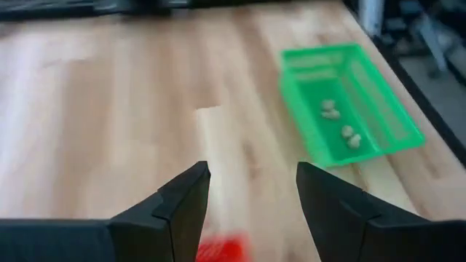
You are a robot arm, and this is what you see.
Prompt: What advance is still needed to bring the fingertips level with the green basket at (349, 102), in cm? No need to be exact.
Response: 22

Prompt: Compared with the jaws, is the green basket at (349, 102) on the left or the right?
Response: right

